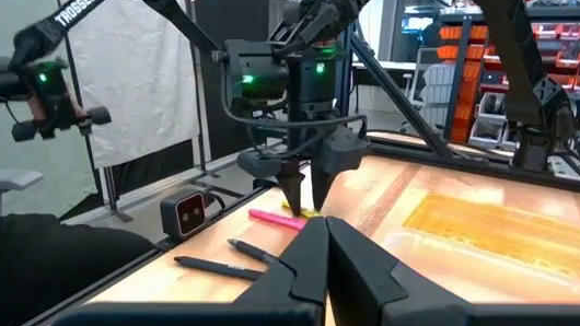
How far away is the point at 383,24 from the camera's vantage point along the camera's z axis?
401.3cm

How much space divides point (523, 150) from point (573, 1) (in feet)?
5.279

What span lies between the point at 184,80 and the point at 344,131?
2.172 meters

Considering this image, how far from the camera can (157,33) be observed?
215.8cm

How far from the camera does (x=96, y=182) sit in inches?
85.10

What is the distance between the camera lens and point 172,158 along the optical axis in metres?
2.532

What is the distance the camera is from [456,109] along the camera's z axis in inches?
86.86

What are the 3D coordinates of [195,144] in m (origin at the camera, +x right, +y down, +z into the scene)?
(-0.713, -0.136, 2.676)

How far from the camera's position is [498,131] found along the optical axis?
1.942 m

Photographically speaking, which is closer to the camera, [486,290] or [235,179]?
[486,290]

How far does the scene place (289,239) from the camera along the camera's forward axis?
1.408 ft

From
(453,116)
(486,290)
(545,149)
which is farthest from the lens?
(453,116)

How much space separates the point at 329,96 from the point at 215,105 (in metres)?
2.398

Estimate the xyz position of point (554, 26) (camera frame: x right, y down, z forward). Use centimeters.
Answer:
(129.6, -66.8, 173.7)

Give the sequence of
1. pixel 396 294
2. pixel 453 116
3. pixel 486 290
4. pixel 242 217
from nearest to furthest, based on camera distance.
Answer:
pixel 396 294 < pixel 486 290 < pixel 242 217 < pixel 453 116

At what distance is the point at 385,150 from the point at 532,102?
0.850 ft

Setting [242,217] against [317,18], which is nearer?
[317,18]

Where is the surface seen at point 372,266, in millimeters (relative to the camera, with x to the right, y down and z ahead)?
(17, 21, 71)

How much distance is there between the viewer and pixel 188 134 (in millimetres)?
2539

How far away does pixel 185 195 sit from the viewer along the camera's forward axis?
0.418m

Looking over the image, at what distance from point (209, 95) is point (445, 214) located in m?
2.401

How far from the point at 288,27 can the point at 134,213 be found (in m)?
2.099

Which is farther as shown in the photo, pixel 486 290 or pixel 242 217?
pixel 242 217
